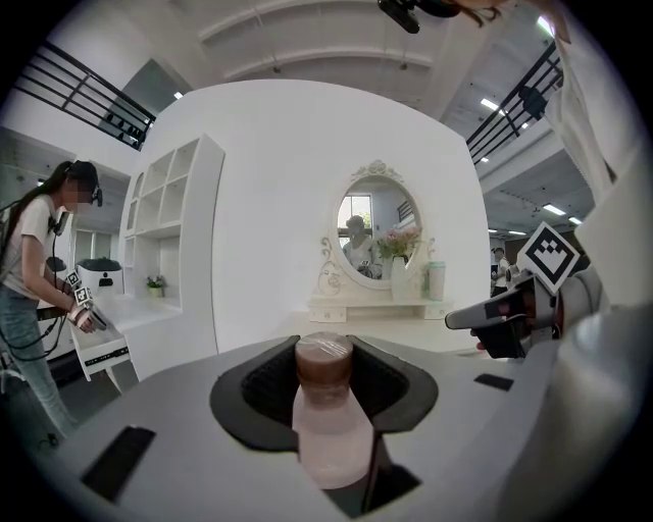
Estimate the distance between the camera and the surface at (209, 180). I need it in m. Answer in JSON.
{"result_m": 0.823}
i need the depth for the surface at (325, 166)
I need it in m. Answer in JSON.
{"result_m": 0.824}
How far back from the lens is the surface at (229, 245), in m? Answer in JSON.
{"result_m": 0.885}
The surface at (200, 209) — depth, in m? Answer in JSON.
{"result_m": 0.781}
